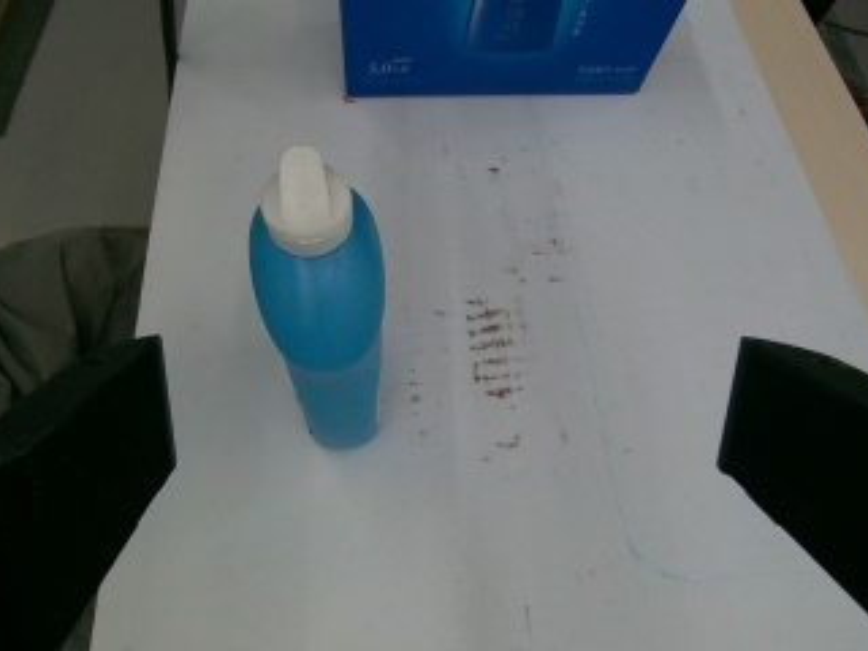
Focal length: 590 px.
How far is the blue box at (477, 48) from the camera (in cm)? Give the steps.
Real size ≈ 24.1 cm
Edge pixels: (345, 48), (657, 48)
Size in pixels = 657 - 345 = 312 px
Depth = focal length × real size / size in pixels = 590 × 24.1 / 312 = 45.6 cm
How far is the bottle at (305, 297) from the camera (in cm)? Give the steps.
Real size ≈ 4.9 cm
Edge pixels: (256, 297), (383, 297)
Size in pixels = 383 - 256 = 127 px
Depth = focal length × real size / size in pixels = 590 × 4.9 / 127 = 22.8 cm
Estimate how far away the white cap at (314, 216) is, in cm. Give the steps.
Real size ≈ 3.1 cm
Edge pixels: (277, 176), (338, 242)
Size in pixels = √((338 - 277)² + (242 - 176)²) = 90 px
Depth = focal length × real size / size in pixels = 590 × 3.1 / 90 = 20.3 cm
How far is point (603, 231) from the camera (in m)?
0.434
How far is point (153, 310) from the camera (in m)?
0.401
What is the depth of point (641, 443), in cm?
36.6
